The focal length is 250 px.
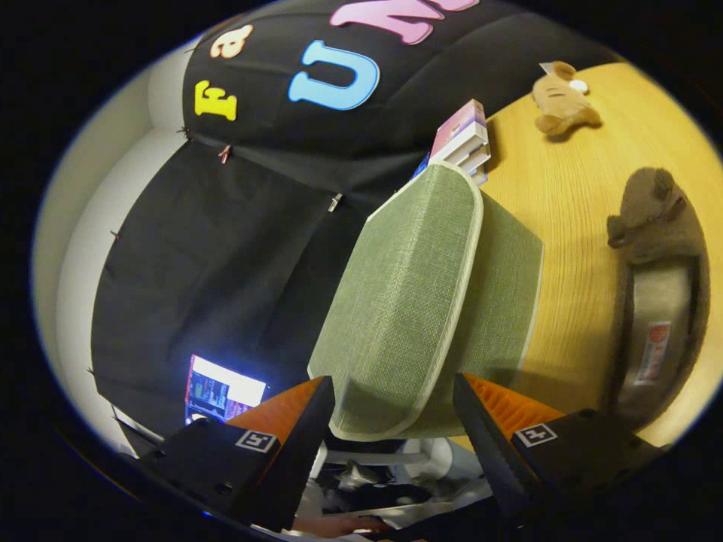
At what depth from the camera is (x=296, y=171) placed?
1060mm

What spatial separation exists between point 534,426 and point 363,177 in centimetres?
114.3

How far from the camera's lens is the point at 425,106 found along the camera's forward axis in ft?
1.964

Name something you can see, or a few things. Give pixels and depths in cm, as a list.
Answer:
- green storage box [426,301]: 16.1 cm

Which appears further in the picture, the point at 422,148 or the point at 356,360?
the point at 422,148

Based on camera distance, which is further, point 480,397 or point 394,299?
point 394,299

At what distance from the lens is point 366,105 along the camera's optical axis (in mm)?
657

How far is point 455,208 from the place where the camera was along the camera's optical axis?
0.596ft

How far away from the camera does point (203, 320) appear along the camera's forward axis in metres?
0.911

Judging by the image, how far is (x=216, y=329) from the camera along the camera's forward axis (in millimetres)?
922

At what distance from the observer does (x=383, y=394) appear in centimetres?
14.2

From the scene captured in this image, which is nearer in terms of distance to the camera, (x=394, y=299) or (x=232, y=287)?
(x=394, y=299)

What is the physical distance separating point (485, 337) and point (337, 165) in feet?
3.475

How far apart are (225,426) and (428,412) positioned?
5.99 inches

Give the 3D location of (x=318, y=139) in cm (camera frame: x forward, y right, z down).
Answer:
(88.4, -19.6, -62.3)

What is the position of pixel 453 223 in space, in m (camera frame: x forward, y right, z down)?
(0.178, 0.070, -0.043)

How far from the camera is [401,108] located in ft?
2.100

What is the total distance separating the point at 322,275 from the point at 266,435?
102.0 centimetres
